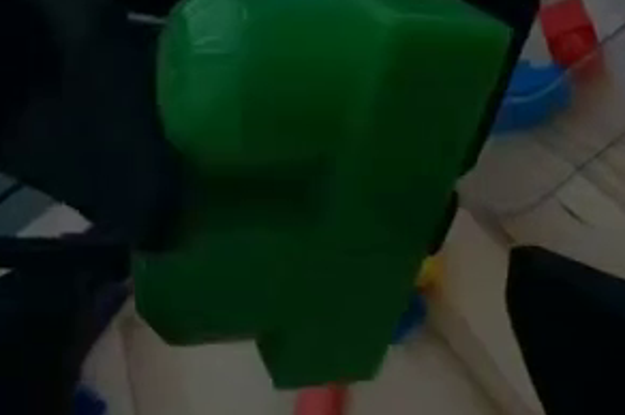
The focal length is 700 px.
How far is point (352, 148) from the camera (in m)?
0.092
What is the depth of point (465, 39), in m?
0.087
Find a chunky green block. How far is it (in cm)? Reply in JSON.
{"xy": [330, 67], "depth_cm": 8.8}
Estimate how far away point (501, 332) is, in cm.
39.5
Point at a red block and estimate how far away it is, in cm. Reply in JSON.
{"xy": [315, 413], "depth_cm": 40.6}
